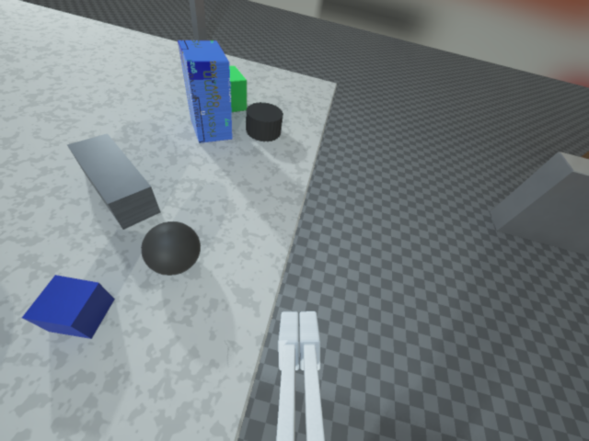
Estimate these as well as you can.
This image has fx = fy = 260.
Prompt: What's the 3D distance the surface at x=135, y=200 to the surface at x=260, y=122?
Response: 0.174m

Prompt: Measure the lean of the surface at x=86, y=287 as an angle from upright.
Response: 90 deg

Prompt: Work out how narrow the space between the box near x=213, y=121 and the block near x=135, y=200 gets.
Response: 0.086m

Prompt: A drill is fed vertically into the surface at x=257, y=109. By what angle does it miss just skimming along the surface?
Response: 90 deg

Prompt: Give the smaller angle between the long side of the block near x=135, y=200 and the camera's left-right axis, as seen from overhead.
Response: 46 deg

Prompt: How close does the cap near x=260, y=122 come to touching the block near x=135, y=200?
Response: 0.149m

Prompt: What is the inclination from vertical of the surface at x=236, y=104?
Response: 0 deg

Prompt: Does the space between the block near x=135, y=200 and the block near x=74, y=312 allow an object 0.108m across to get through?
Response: no

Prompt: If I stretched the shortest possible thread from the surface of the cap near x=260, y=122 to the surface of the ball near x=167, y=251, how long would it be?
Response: 0.173m

